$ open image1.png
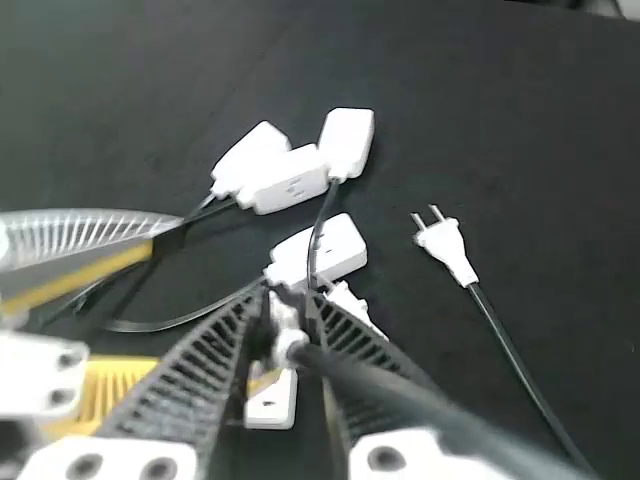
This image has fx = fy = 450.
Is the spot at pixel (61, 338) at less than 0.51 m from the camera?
yes

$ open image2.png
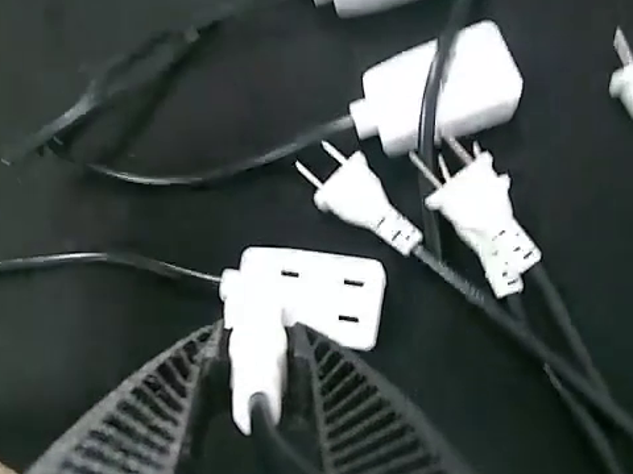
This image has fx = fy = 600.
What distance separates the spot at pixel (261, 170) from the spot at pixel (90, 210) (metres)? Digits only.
0.075

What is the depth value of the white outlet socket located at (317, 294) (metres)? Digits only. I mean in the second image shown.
0.200

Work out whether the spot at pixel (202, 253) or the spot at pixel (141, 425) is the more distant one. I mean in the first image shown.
spot at pixel (202, 253)

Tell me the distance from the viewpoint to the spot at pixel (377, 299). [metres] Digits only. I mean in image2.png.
0.196

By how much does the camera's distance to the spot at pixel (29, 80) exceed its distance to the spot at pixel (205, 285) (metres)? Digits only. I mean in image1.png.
0.156

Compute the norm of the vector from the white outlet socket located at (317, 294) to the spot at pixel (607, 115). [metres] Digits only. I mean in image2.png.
0.121

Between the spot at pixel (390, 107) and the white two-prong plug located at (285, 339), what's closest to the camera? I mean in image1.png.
white two-prong plug located at (285, 339)

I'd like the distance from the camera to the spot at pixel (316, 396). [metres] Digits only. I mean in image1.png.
0.232

